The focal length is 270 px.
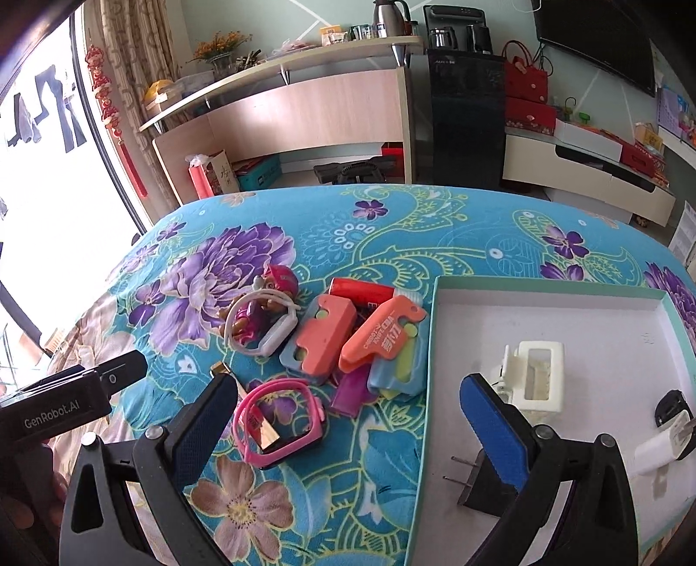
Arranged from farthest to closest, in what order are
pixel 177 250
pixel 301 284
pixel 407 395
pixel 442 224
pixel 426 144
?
pixel 426 144 → pixel 177 250 → pixel 442 224 → pixel 301 284 → pixel 407 395

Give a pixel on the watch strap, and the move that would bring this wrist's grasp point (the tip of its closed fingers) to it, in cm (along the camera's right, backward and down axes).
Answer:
(283, 418), offset (-4.6, -4.1, 4.7)

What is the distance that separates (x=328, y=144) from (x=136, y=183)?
3.572 ft

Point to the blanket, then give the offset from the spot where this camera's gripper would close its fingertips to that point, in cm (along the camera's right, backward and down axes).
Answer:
(392, 227), offset (4.9, -15.8, -11.7)

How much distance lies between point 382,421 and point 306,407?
0.054 metres

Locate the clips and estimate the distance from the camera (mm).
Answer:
(324, 338), 190 mm

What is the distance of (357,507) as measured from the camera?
12.1 centimetres

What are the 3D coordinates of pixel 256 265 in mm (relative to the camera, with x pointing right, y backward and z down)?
(-102, -288, -39)

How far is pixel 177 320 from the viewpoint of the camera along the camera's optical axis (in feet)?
0.821

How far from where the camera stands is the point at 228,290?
269 mm

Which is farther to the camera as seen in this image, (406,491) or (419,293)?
(419,293)

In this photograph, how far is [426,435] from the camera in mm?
124

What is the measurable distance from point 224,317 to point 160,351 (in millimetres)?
96

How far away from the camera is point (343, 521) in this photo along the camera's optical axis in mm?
116

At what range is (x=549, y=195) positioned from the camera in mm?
1050

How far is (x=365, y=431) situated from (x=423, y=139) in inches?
58.03

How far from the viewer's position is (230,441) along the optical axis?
0.157m

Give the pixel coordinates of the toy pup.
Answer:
(266,306)

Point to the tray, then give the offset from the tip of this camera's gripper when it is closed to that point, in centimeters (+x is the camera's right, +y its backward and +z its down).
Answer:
[544, 285], offset (16.2, -4.7, -4.8)

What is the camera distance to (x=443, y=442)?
0.458 ft

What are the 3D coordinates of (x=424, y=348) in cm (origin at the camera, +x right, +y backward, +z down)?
(5.3, -17.4, 3.3)

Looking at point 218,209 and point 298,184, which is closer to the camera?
point 218,209
